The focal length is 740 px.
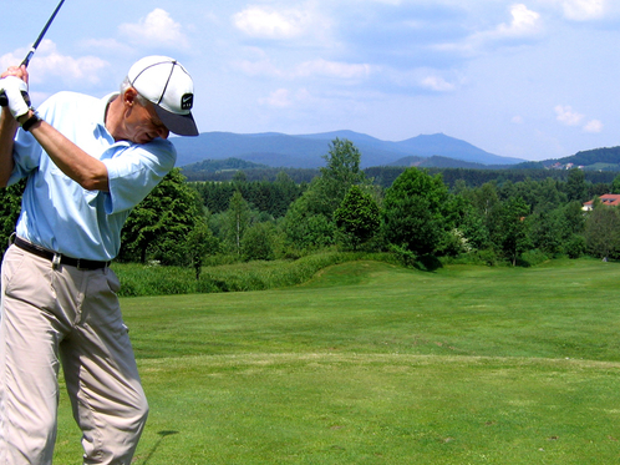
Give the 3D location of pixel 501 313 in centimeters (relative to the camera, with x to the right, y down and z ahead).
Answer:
(698, 296, 2685)

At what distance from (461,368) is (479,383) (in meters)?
1.91

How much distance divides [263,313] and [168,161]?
24.6 m

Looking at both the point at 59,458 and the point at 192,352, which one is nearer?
the point at 59,458

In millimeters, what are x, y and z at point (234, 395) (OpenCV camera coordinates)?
(-982, 2127, 9523)

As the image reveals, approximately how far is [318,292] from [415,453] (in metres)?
34.7

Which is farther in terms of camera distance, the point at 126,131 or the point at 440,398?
the point at 440,398

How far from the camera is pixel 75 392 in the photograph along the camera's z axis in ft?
15.6

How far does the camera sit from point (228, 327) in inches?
945

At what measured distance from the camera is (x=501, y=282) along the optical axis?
43604 millimetres

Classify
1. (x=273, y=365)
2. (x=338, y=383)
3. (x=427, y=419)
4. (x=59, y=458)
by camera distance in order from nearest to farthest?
(x=59, y=458), (x=427, y=419), (x=338, y=383), (x=273, y=365)

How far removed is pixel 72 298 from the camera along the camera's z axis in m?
4.43

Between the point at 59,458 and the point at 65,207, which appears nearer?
the point at 65,207

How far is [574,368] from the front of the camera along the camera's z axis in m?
13.1

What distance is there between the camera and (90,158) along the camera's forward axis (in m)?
4.05

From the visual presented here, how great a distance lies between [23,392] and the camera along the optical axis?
4.20 meters

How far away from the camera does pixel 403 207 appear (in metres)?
78.0

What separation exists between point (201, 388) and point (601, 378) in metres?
6.36

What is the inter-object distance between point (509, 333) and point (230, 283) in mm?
30658

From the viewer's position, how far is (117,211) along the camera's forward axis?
4.37 metres

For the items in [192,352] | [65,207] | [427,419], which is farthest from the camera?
[192,352]

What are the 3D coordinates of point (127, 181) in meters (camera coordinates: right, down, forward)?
(-1.04, -0.29, 4.21)

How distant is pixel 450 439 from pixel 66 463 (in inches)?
146
